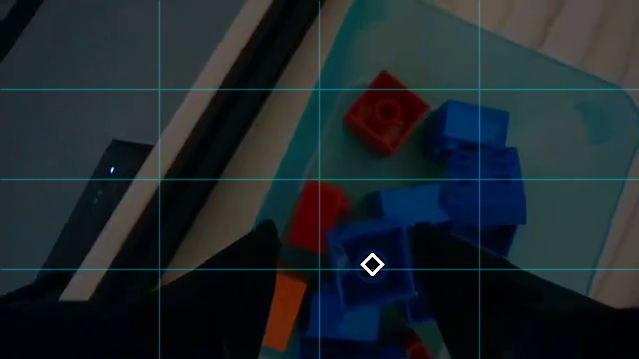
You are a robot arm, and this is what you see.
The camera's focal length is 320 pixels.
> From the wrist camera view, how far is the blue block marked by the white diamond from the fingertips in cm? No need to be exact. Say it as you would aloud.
four centimetres
